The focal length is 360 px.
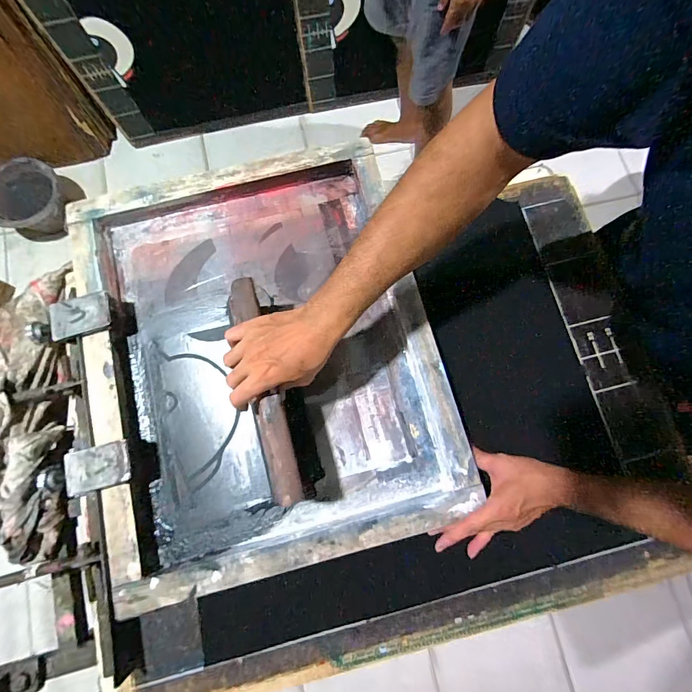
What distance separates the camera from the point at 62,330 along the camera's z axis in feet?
1.624

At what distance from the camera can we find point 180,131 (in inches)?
56.61

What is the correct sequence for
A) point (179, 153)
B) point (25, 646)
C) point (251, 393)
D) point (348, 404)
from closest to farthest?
point (251, 393) → point (348, 404) → point (25, 646) → point (179, 153)

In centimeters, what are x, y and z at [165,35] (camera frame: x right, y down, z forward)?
(-56.1, -96.3, 112.2)

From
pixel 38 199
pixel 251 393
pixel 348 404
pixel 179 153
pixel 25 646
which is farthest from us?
pixel 179 153

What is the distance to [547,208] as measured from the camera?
22.44 inches

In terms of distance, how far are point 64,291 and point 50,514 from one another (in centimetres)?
31.9

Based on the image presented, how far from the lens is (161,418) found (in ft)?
1.685

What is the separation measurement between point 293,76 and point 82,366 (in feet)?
4.402

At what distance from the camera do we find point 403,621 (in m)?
0.466

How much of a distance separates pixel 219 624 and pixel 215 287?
45.5cm

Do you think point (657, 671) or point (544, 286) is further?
point (657, 671)

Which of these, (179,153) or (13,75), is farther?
(179,153)

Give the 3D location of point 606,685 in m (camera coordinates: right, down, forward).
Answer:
(0.824, 1.073, 1.139)

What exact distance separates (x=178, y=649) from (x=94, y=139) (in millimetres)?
1645

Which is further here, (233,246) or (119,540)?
(233,246)

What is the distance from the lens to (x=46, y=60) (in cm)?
112.0

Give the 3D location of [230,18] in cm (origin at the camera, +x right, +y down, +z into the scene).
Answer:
(-36.7, -103.9, 114.3)

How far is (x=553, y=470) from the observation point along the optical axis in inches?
17.05

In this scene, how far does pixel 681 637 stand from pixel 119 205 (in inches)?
75.80

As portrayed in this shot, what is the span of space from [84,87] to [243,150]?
558 millimetres

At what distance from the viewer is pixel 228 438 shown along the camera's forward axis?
0.512 m

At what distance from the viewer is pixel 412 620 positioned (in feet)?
1.531
